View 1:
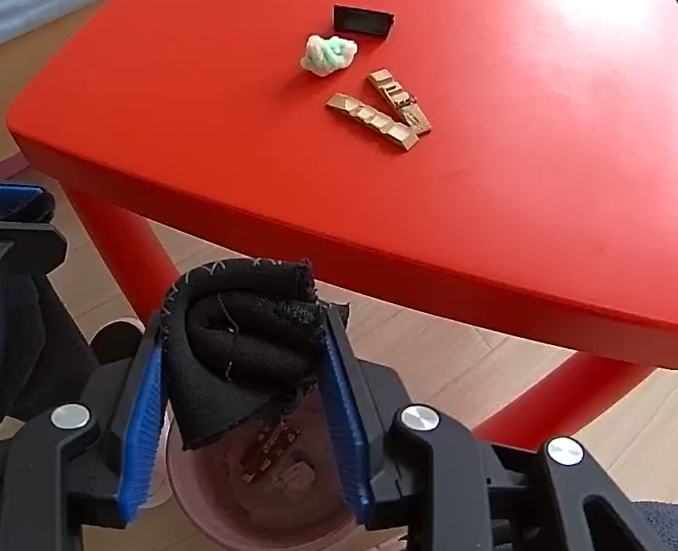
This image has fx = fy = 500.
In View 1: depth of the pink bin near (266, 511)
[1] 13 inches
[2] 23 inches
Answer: 2
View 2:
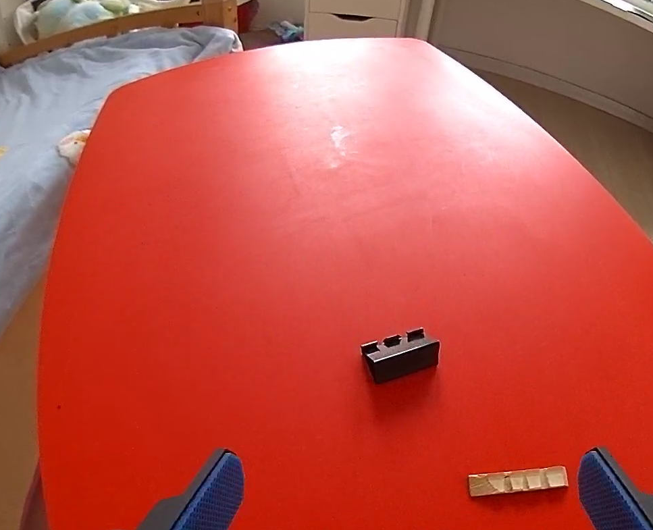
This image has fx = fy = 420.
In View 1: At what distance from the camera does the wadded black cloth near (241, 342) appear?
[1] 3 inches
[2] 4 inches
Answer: 2
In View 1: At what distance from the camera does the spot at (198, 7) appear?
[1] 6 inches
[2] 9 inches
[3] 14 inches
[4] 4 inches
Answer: 3
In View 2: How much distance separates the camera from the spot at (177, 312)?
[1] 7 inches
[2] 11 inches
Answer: 2
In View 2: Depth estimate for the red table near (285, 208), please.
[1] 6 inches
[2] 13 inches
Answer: 2
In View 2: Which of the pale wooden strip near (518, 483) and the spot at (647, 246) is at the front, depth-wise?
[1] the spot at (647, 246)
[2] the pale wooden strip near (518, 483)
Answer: 2
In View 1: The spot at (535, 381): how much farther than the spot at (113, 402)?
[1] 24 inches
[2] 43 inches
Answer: 1
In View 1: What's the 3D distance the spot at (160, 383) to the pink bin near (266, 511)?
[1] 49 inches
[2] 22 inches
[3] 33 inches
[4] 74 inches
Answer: 2
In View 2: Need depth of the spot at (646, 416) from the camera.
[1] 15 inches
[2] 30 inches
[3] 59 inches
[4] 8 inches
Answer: 4
